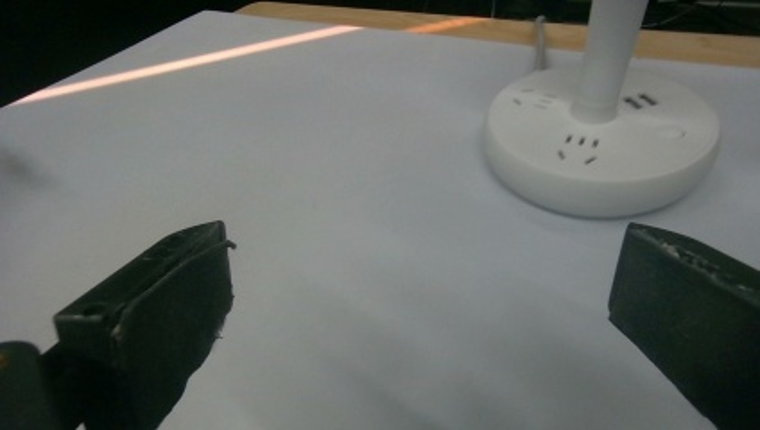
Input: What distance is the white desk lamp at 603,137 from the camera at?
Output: about 20 cm
